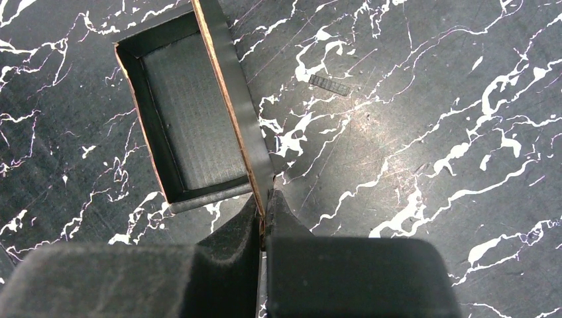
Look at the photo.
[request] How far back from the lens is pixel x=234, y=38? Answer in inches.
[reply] It's about 8.6 in away.
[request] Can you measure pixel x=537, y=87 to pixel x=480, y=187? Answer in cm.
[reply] My estimate is 7.6 cm.
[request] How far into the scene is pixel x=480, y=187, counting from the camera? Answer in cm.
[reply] I'd estimate 20.4 cm.
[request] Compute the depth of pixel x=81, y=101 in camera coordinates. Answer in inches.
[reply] It's 9.5 in away.
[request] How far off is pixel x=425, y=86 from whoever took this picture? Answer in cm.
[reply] 20.2 cm, roughly.
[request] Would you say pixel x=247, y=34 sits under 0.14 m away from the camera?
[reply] No
